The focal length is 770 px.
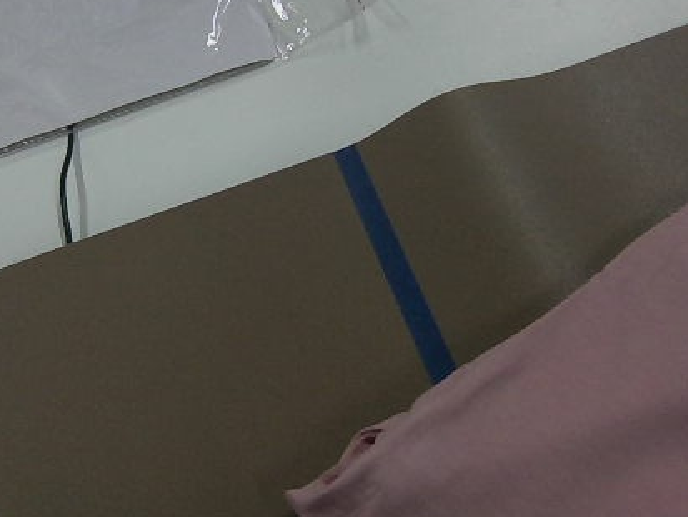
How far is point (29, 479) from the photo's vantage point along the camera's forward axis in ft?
0.92

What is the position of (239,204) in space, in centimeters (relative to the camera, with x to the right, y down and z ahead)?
(-4.5, -2.3, 32.8)

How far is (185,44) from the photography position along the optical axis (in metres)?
0.52

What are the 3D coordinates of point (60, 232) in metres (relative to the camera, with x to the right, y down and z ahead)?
(-0.172, -0.016, 0.459)

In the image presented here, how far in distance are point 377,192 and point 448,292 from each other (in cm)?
5.4

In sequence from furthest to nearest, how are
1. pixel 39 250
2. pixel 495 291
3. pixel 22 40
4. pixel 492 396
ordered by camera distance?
1. pixel 22 40
2. pixel 39 250
3. pixel 495 291
4. pixel 492 396

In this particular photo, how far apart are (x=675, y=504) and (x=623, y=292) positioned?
0.07m

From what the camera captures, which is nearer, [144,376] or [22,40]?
[144,376]

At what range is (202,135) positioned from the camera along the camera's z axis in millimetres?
483

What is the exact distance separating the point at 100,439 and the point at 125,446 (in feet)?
0.04

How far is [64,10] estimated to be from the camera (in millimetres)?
550

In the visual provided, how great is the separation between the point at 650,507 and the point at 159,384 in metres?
0.17

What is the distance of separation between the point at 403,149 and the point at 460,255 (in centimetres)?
5.6

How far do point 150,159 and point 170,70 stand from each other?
71mm

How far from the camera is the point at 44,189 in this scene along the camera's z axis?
47.7cm

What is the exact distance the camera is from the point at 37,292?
31.9 centimetres

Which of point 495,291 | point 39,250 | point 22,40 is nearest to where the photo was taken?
point 495,291

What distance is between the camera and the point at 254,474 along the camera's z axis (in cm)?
27.1

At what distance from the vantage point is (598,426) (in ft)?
0.87

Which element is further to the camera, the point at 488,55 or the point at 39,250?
the point at 488,55

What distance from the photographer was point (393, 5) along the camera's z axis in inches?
20.41

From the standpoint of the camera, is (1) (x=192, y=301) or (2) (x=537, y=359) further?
(1) (x=192, y=301)

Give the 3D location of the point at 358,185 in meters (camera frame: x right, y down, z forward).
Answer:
(0.006, -0.030, 0.324)
